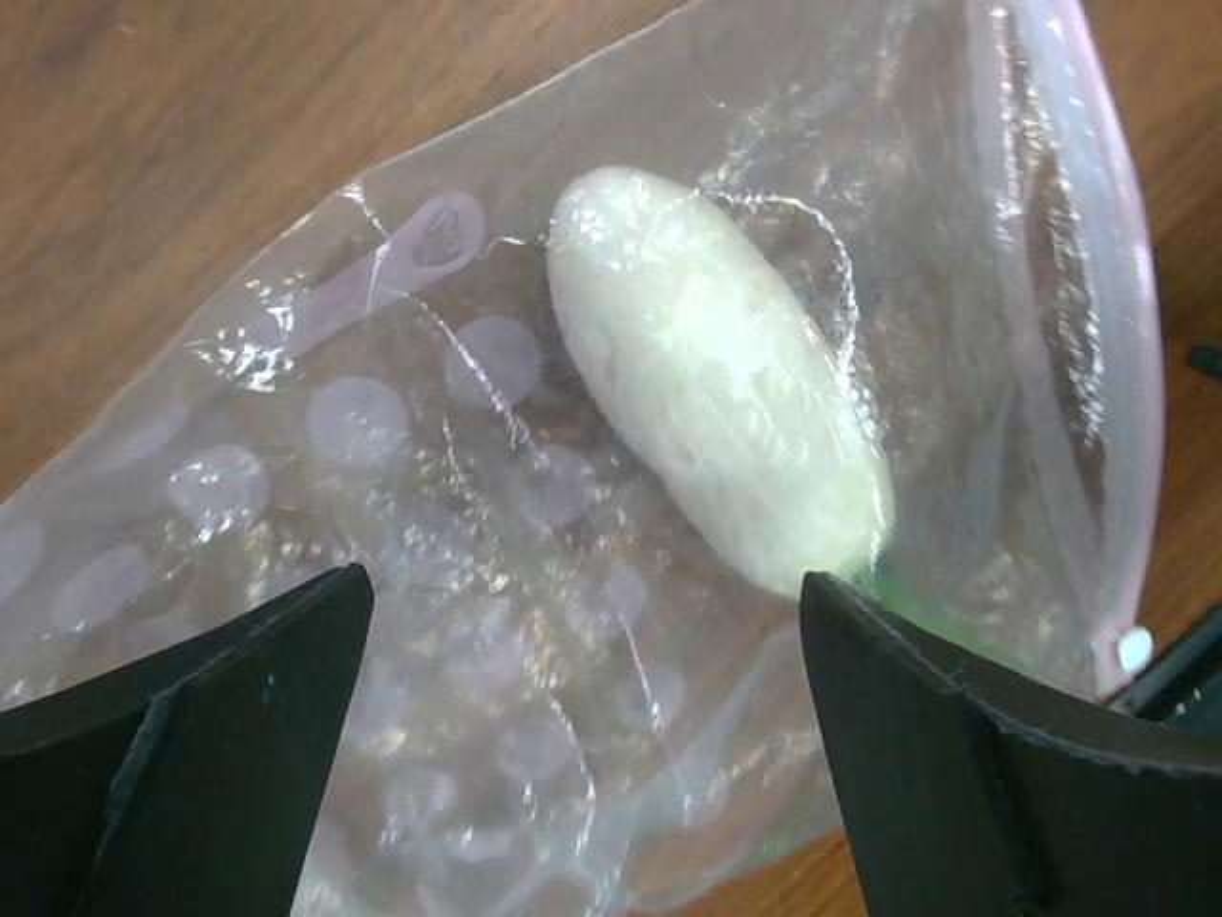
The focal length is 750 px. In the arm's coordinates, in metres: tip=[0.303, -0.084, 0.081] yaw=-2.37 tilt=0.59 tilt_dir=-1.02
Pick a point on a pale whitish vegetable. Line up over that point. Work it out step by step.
Pale whitish vegetable: at (716, 421)
Where the gripper would land: (555, 482)
Offset right in the picture: about 0.036 m
Offset up in the picture: about 0.027 m
Picture right, in the arm's axes = (cos(yaw), sin(yaw)) = (cos(-2.37), sin(-2.37)) = (-0.717, -0.697)
Picture up, in the arm's axes = (-sin(yaw), cos(yaw)) = (0.697, -0.717)
Move = offset right * picture right + offset up * picture up = 0.036 * (-0.717, -0.697) + 0.027 * (0.697, -0.717) = (-0.007, -0.044) m
New position = tip + move = (0.303, -0.084) + (-0.007, -0.044) = (0.296, -0.128) m
Length of the move = sqrt((-0.007)^2 + (-0.044)^2) = 0.045 m
Lined up before the move (within 0.02 m)? 0.045 >= 0.02, so no
